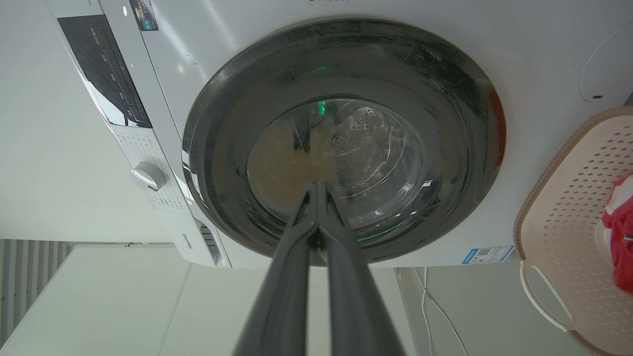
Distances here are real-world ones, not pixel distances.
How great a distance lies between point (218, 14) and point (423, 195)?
16.45 inches

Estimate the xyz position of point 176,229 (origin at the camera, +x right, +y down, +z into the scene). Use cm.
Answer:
(-31.0, 12.3, 54.3)

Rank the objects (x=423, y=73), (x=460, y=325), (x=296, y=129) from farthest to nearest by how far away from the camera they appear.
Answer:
(x=460, y=325), (x=296, y=129), (x=423, y=73)

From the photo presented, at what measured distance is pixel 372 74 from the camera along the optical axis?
0.946ft

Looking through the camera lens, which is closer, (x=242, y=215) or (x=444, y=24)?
(x=444, y=24)

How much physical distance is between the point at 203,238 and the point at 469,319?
933 mm

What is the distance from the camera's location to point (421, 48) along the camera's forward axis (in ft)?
0.853

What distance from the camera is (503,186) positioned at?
456mm

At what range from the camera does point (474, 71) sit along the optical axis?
27.6 centimetres

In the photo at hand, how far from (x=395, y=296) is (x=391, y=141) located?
117.8 cm

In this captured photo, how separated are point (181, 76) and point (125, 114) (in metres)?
0.126

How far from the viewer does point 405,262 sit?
0.613 m

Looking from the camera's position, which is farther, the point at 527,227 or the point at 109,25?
the point at 527,227

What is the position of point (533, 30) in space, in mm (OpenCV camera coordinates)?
(280, -184, 297)

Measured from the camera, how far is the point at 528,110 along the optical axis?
0.362 meters

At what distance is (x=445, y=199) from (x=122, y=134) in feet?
1.839

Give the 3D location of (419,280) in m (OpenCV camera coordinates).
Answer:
(0.547, 0.551, 1.258)

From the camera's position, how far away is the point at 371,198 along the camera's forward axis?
0.512 m

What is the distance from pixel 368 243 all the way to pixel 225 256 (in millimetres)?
347

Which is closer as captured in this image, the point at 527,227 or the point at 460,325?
the point at 527,227

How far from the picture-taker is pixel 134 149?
0.411 meters

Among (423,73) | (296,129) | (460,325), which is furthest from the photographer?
(460,325)

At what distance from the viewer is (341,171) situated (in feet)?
1.567
